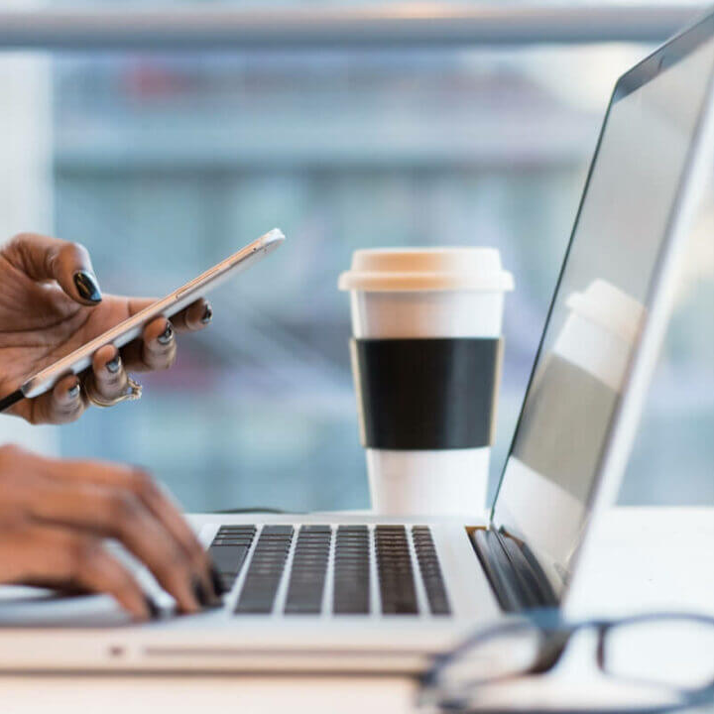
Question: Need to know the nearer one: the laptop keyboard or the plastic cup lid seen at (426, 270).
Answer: The laptop keyboard sits closer.

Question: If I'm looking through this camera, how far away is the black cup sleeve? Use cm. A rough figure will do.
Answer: The black cup sleeve sits about 88 centimeters away.

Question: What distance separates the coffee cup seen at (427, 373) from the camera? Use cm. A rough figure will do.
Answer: Approximately 88 centimeters.

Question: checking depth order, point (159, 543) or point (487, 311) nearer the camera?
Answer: Point (159, 543) is closest.

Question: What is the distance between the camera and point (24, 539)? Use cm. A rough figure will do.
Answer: 56 centimeters.

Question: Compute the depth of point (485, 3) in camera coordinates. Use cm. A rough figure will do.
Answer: Point (485, 3) sits about 99 centimeters away.

